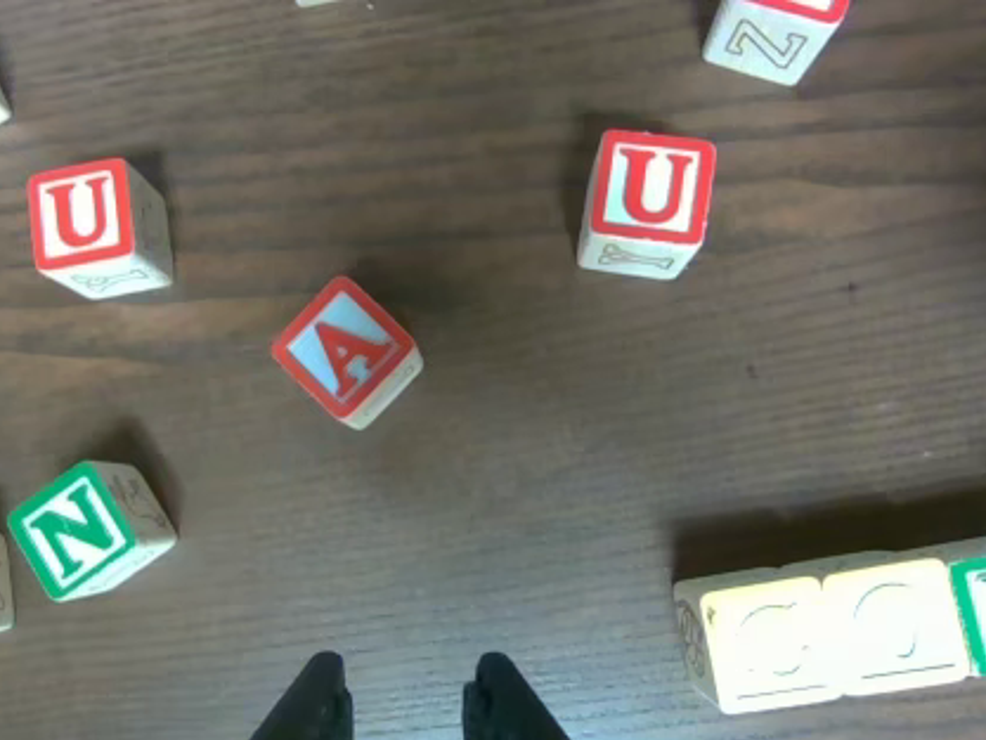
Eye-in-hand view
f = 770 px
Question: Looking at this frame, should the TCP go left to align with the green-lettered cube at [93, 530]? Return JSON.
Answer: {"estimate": true}

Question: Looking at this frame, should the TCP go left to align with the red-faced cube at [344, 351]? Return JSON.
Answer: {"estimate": true}

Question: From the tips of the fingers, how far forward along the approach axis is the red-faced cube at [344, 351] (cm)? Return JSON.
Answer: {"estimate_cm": 12.5}

